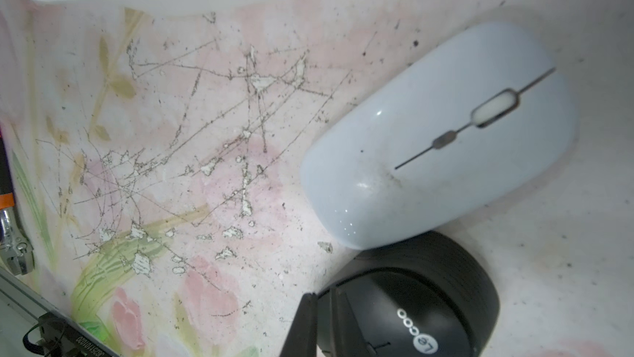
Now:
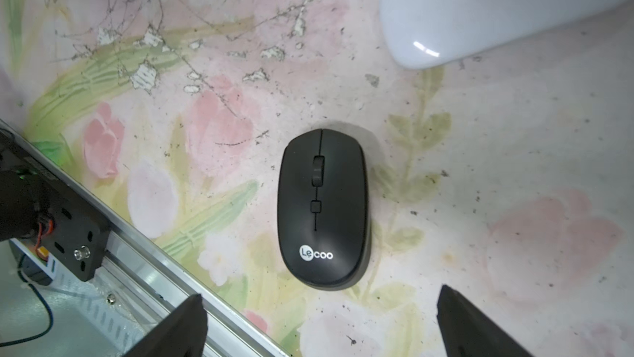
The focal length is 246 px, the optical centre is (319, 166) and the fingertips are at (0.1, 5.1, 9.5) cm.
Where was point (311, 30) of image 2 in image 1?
[257, 208]
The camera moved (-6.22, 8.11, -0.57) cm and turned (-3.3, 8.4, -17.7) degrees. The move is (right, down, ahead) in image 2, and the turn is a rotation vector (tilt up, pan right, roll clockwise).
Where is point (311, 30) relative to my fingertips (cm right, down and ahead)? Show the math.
In image 1: (257, 208)
Lens distortion: small, but non-square pixels can throw off triangulation
Depth by eye: about 15.8 cm
Right of the camera: about -0.5 cm
Down from the camera: about -8.1 cm
From the fingertips = (right, down, depth) - fingertips = (-0.5, -8.1, 15.8) - (0.1, 5.1, 9.5) = (-0.6, -13.2, 6.3) cm
If I closed now, would that point be between the fingertips? no
